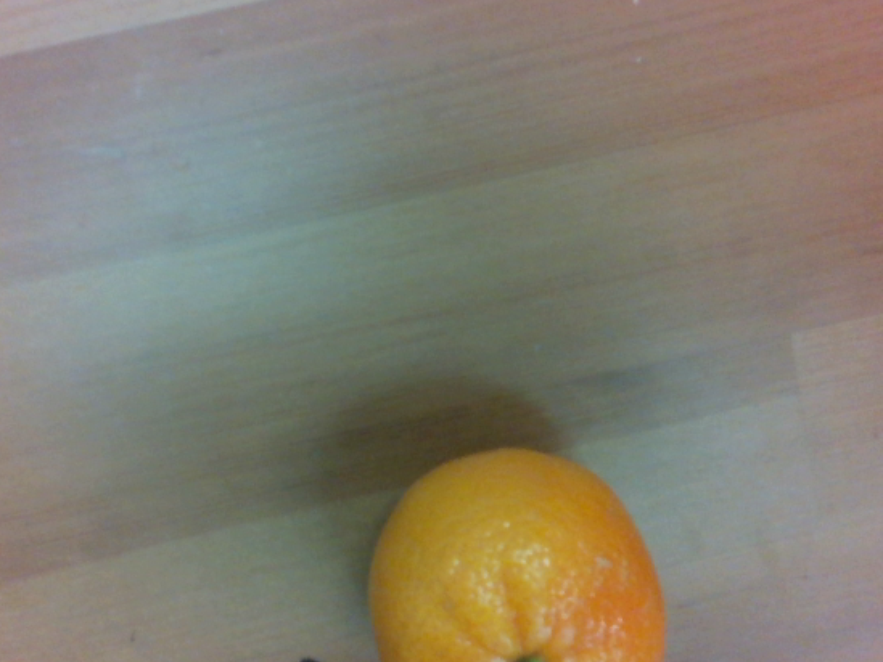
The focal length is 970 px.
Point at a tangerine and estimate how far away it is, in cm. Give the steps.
Pixel: (517, 588)
Opposite edges: (370, 587), (661, 587)
Size in pixels = 661 - 370 = 291 px
Physical size ≈ 4.9 cm
Depth = focal length × physical size / size in pixels = 970 × 4.9 / 291 = 16.3 cm
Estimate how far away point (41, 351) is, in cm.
18.6
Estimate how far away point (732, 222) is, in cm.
19.1
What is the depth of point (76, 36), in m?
0.18
